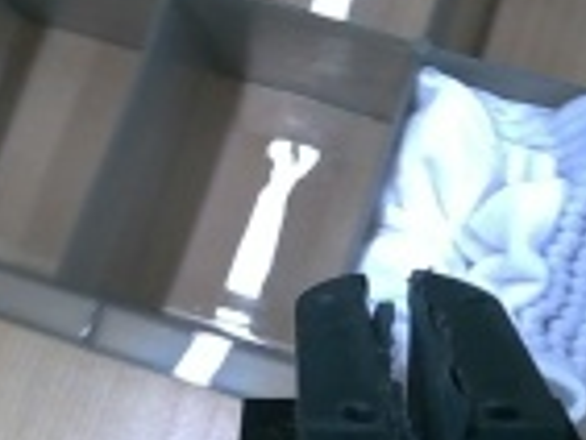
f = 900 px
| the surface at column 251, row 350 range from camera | 15.3 centimetres |
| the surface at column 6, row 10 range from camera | 25.0 centimetres |
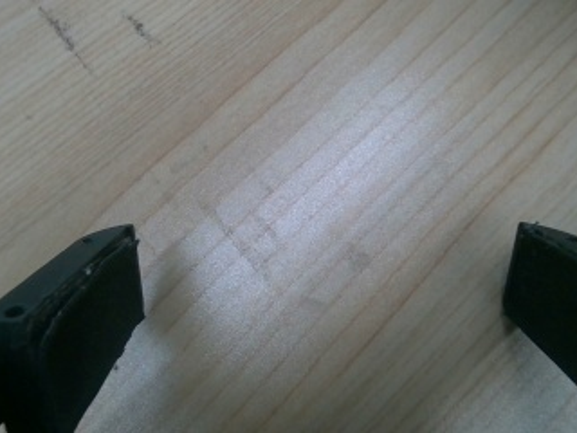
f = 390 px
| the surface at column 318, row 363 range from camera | 9.6 centimetres |
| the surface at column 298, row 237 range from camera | 10.4 centimetres |
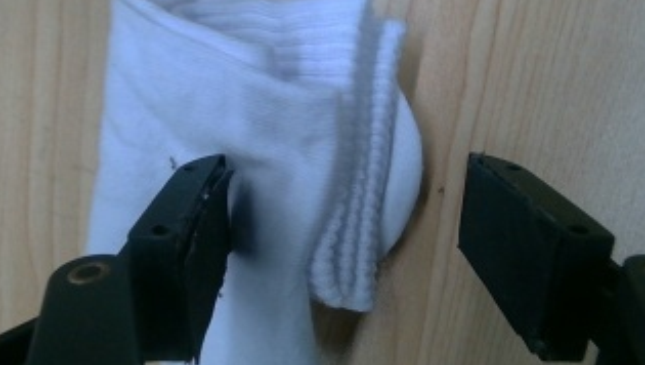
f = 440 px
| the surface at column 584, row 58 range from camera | 11.1 centimetres |
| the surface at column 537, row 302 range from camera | 7.5 centimetres |
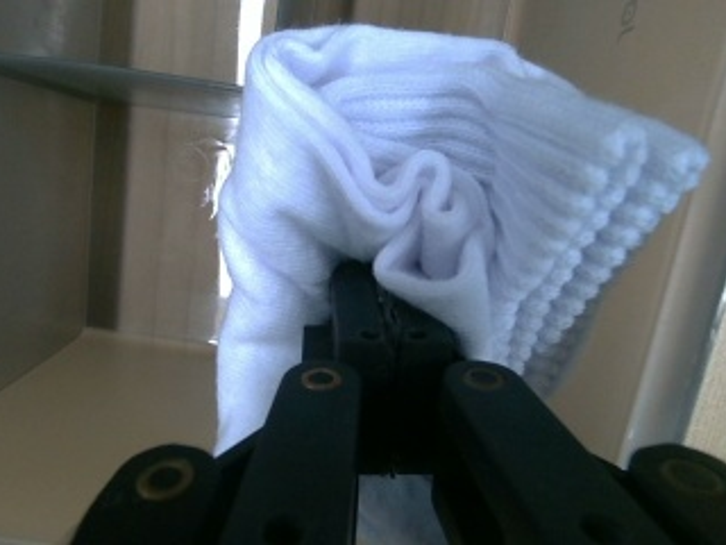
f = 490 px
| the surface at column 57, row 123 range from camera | 11.3 centimetres |
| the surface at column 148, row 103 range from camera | 12.5 centimetres |
